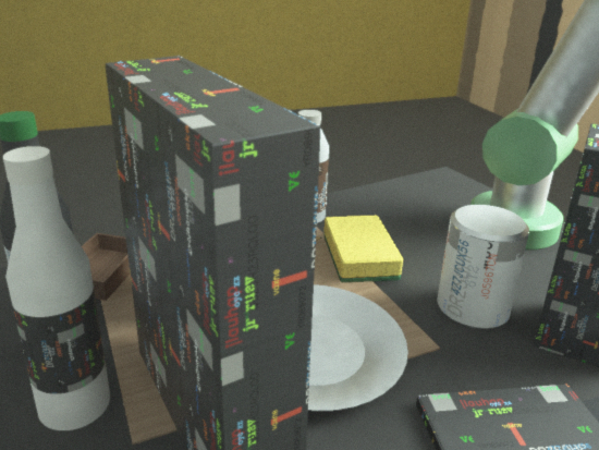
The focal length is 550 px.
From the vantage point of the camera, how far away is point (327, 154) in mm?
738

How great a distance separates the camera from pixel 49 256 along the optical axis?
0.384 metres

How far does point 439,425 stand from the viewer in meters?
0.461

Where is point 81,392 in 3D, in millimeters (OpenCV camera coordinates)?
(-176, 134, 439)

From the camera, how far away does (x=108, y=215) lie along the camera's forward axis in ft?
8.717

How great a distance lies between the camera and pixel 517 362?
547mm

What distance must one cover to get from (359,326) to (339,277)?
94 mm

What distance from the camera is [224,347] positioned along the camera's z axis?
12.04 inches

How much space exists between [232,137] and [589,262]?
1.271ft

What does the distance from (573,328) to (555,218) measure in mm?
235

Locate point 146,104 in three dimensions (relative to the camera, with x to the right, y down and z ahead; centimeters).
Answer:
(-9.3, -7.3, 32.5)

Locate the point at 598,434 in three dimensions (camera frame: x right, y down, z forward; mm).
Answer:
(234, 163, 462)

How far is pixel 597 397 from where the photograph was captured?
0.508m

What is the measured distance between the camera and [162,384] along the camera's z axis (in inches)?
18.27

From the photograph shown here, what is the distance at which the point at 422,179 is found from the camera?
3.033 feet
